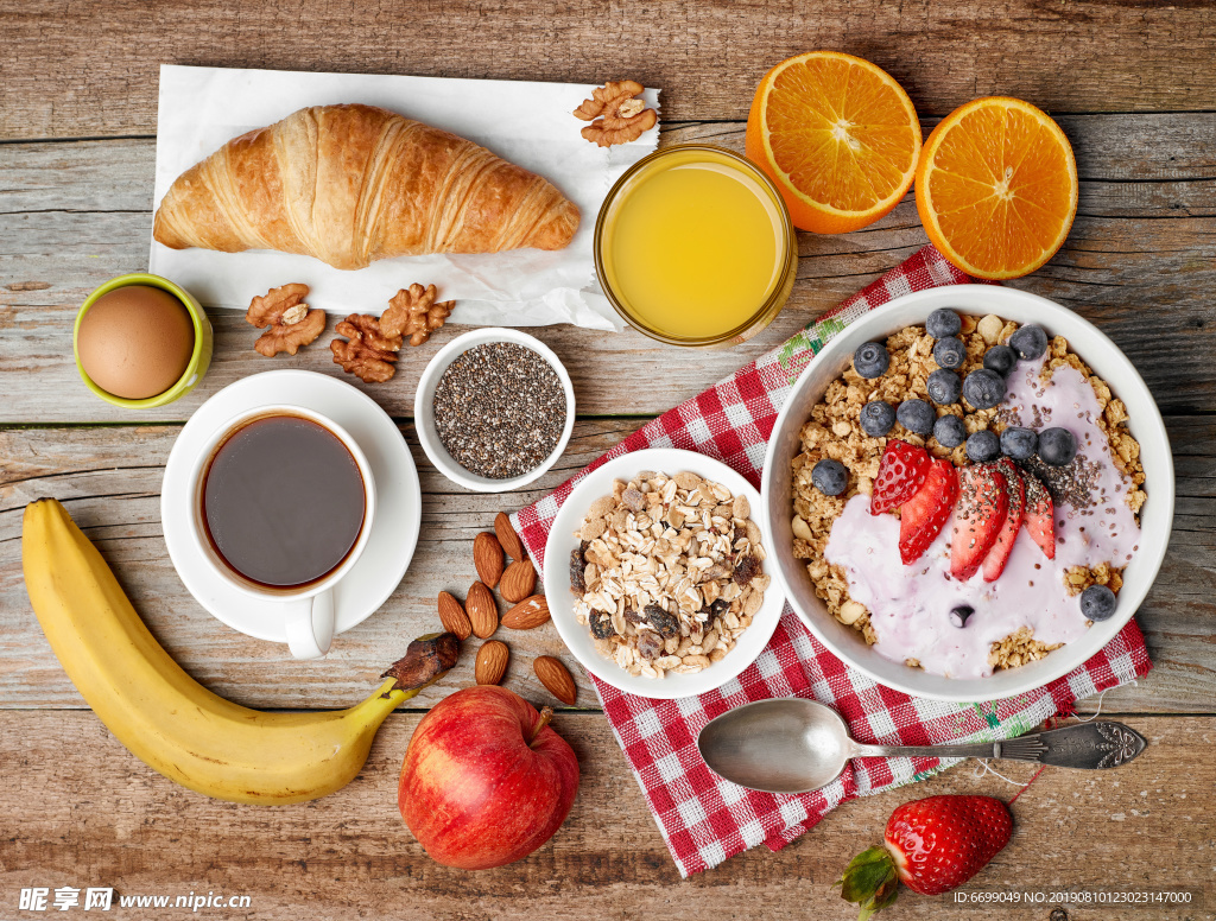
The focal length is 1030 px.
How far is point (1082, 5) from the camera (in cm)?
44.7
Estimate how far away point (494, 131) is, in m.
0.454
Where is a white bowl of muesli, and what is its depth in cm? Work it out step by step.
Pixel: (967, 493)
Edge pixels: (857, 667), (1080, 317)
Span in the image = sqrt((1080 - 857)^2 + (667 - 317)^2) = 415 px
Actual span ≈ 15.6 cm
Depth = focal length * actual span / span in the image = 1030 * 15.6 / 415 = 38.7 cm
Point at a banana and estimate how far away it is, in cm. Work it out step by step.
Pixel: (179, 700)
Edge pixels: (26, 586), (358, 769)
Span in the image = sqrt((358 - 26)^2 + (769 - 586)^2) = 379 px
Actual span ≈ 16.7 cm
Depth = focal length * actual span / span in the image = 1030 * 16.7 / 379 = 45.4 cm
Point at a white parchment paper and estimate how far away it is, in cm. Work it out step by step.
Pixel: (437, 105)
Edge pixels: (156, 159), (594, 214)
Span in the image = sqrt((594 - 156)^2 + (214 - 159)^2) = 441 px
Actual span ≈ 19.5 cm
Depth = focal length * actual span / span in the image = 1030 * 19.5 / 441 = 45.5 cm
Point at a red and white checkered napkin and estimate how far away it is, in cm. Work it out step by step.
Pixel: (791, 649)
Edge pixels: (786, 343), (800, 833)
Span in the image = sqrt((800 - 786)^2 + (833 - 343)^2) = 490 px
Actual span ≈ 21.4 cm
Depth = focal length * actual span / span in the image = 1030 * 21.4 / 490 = 45.0 cm
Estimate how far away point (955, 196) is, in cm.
41.1
